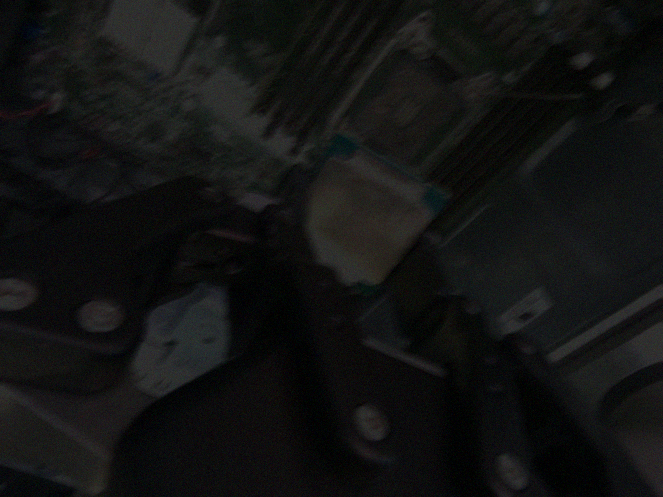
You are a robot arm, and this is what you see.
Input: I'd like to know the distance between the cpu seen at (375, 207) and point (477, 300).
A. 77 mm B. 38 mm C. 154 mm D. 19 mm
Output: C. 154 mm
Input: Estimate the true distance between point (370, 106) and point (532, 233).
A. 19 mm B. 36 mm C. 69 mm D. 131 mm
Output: D. 131 mm
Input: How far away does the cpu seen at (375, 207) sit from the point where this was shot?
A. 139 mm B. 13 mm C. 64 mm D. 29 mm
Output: A. 139 mm
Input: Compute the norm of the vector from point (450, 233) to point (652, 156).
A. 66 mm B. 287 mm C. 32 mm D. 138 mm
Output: D. 138 mm
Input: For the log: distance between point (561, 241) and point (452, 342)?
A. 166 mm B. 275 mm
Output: A. 166 mm
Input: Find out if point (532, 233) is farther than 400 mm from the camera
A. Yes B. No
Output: B. No
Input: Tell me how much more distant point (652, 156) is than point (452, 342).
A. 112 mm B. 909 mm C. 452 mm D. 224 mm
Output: A. 112 mm
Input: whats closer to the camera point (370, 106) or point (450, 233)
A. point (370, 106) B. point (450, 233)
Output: A. point (370, 106)
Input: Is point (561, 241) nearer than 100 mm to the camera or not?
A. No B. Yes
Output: A. No
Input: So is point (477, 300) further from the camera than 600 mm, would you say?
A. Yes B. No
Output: B. No
